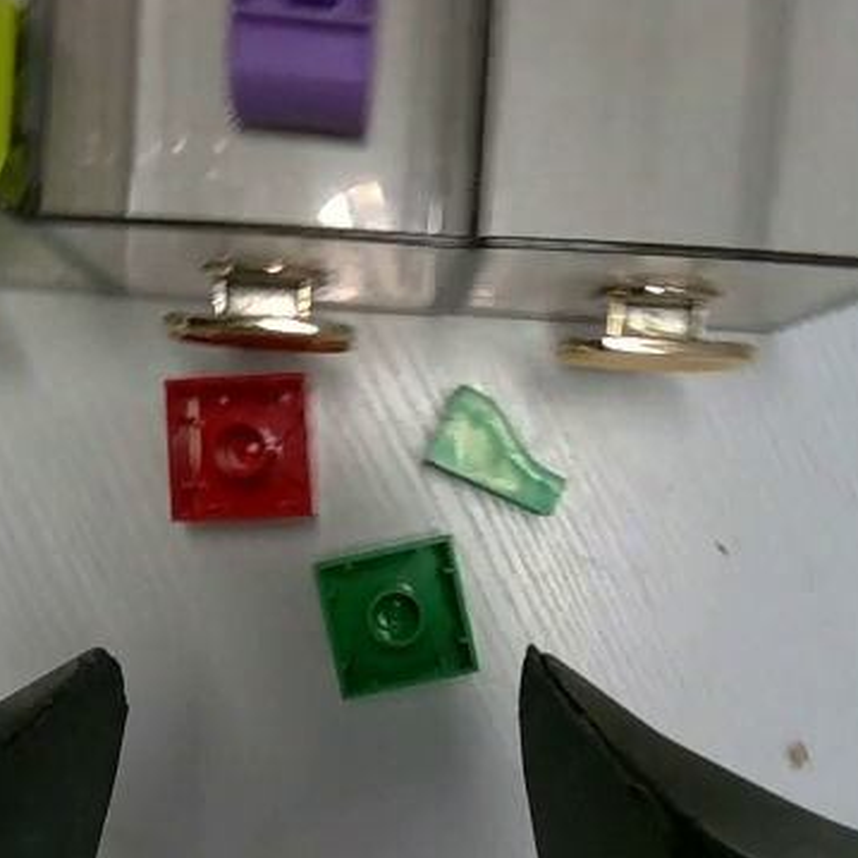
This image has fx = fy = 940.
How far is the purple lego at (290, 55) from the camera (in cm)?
20.4
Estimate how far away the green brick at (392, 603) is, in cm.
21.3
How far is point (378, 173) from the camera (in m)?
0.223
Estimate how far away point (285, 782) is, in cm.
23.6
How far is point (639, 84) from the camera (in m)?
0.221
